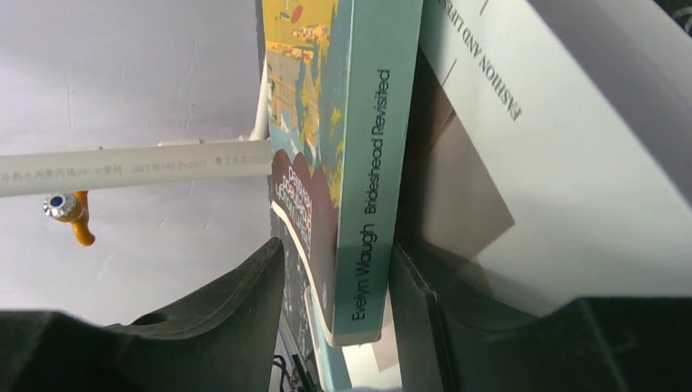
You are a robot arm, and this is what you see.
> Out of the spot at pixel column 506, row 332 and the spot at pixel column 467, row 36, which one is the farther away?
The spot at pixel column 467, row 36.
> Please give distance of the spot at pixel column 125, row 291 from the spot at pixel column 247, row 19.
22 inches.
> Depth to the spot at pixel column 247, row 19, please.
28 inches.
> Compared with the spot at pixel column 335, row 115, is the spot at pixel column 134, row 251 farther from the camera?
Yep.
